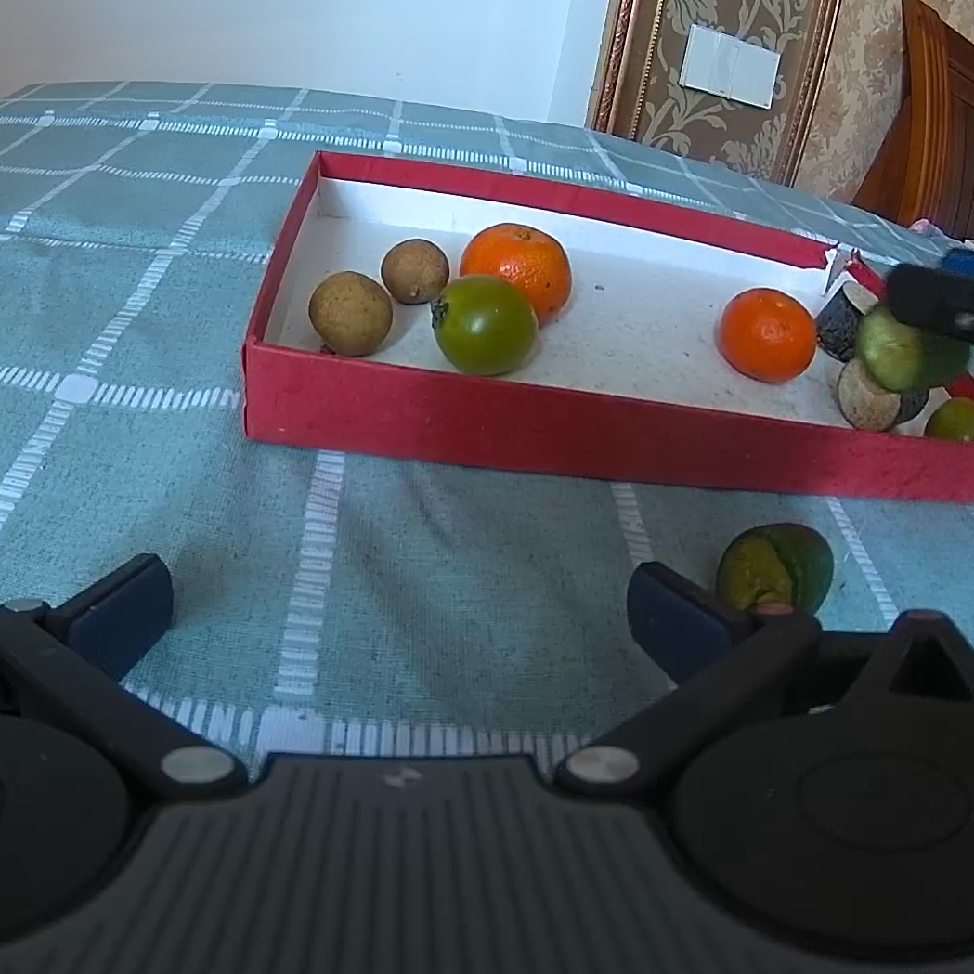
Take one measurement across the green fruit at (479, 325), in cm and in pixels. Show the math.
Real size ≈ 3.5 cm
Edges: (435, 334), (534, 314)
Apparent size = √((534 − 435)² + (334 − 314)²) = 101 px
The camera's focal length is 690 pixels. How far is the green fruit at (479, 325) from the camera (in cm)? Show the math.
Distance = focal length × real size / apparent size = 690 × 3.5 / 101 = 23.9 cm
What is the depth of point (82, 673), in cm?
7.5
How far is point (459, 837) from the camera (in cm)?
5.1
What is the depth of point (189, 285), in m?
0.276
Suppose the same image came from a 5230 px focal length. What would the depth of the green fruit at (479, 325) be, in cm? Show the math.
Distance = focal length × real size / apparent size = 5230 × 3.5 / 101 = 181.2 cm
